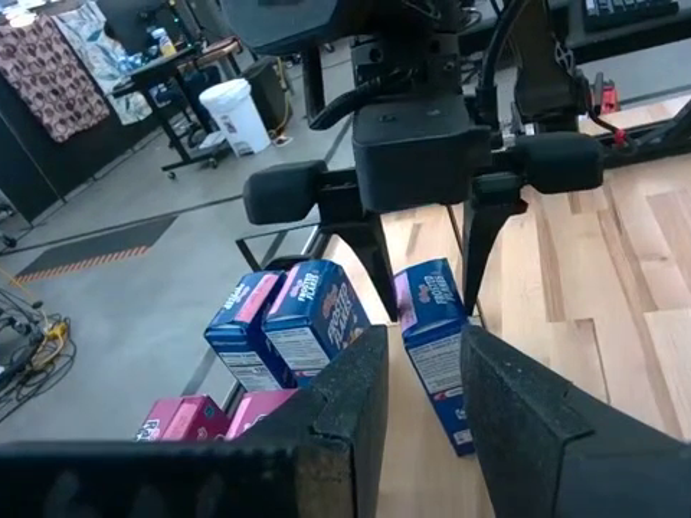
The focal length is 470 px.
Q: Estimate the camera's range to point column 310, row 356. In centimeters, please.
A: approximately 34.2 centimeters
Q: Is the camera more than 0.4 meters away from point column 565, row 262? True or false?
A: true
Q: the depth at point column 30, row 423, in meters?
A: approximately 2.295 meters
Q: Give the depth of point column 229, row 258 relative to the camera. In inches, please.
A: approximately 114.3 inches
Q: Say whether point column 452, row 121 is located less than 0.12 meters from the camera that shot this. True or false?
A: false
